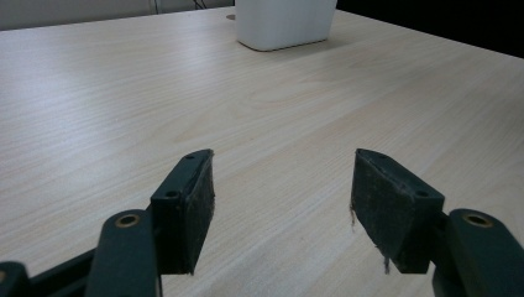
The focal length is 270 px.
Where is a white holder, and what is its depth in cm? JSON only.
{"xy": [284, 21], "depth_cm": 33.7}
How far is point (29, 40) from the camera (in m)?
0.33
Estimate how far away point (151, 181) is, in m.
0.17
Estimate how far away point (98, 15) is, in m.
1.35
